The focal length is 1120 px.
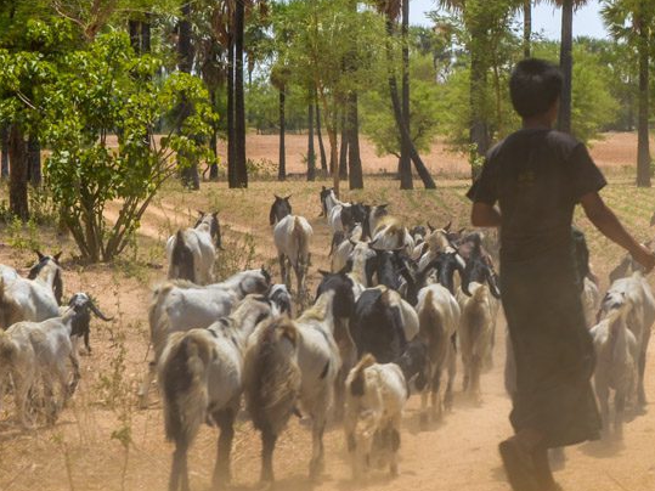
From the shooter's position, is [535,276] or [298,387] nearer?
[535,276]

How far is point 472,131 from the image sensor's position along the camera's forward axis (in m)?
54.4

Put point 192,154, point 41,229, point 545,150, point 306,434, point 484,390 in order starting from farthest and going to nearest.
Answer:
point 41,229, point 192,154, point 484,390, point 306,434, point 545,150

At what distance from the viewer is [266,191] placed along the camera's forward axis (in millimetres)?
33026

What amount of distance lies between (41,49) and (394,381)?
14908mm

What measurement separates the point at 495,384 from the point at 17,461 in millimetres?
5207

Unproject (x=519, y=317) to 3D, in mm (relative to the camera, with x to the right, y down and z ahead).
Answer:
(1074, 404, 6274)

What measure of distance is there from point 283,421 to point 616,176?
189 feet

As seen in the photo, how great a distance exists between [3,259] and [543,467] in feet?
38.3

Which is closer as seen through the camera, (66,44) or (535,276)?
(535,276)

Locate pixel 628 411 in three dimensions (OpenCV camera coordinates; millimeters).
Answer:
(2488, 1368, 9268)

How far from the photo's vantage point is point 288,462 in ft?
26.9

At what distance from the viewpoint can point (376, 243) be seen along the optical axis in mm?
15420

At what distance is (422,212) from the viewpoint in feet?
95.0

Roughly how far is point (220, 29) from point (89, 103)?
27.5 m

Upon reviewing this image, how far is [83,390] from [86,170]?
683 cm

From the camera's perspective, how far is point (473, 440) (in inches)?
342

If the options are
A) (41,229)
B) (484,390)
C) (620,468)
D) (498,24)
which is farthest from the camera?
(498,24)

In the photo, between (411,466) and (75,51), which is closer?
(411,466)

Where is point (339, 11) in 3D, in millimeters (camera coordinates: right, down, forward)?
(358, -6876, 32783)

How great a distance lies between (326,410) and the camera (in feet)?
26.5

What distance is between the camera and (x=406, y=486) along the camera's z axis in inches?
288

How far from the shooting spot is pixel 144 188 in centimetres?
1682
